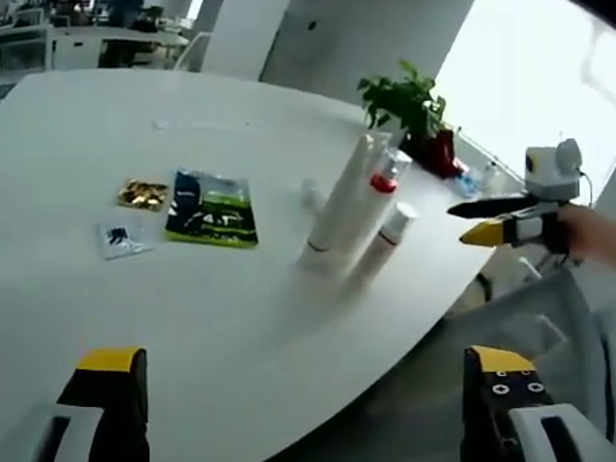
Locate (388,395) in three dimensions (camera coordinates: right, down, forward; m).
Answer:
(0.087, 0.178, 0.263)

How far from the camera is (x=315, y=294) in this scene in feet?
1.085

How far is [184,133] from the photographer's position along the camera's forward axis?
1.724ft

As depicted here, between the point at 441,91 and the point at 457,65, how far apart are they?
1.050ft

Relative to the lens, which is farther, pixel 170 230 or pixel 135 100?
pixel 135 100

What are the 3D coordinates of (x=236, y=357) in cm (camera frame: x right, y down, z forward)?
(-6.5, 11.5, 23.4)

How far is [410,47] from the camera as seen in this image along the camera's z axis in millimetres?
2222

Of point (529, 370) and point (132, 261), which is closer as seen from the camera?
point (529, 370)

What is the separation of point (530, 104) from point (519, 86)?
17.6 centimetres

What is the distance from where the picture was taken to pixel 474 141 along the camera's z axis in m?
2.102

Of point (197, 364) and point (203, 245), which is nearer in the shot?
point (197, 364)

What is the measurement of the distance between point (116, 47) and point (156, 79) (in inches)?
110.86

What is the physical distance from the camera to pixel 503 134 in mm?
1895

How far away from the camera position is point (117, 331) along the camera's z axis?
0.655ft

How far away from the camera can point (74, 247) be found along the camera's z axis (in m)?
0.234

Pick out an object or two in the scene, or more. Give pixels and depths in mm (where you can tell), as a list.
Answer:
- potted plant (408, 110): 942 mm
- white table (31, 292)

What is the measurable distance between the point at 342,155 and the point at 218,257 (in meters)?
0.539

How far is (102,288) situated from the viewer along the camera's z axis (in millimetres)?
222
